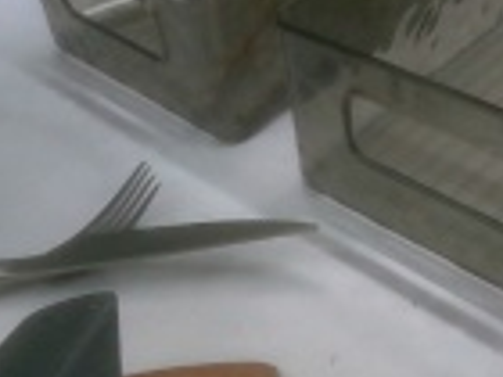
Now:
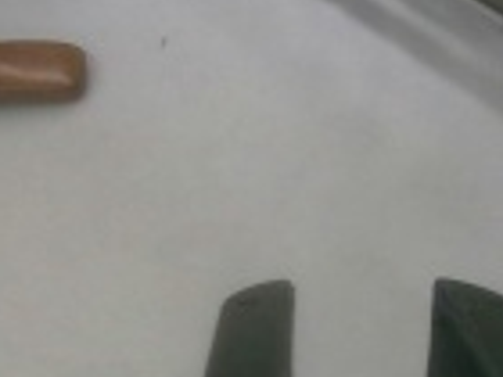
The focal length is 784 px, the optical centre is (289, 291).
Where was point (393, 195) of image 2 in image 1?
out of view
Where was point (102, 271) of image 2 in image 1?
out of view
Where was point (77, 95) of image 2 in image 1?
out of view
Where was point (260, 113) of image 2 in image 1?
out of view
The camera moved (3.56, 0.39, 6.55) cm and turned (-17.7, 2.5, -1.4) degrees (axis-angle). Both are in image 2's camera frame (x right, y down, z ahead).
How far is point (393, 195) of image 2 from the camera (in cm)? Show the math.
In image 1: out of view, so can't triangulate
Depth by eye ≈ 17.8 cm
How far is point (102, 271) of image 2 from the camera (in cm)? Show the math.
In image 1: out of view, so can't triangulate
Depth by eye ≈ 17.5 cm
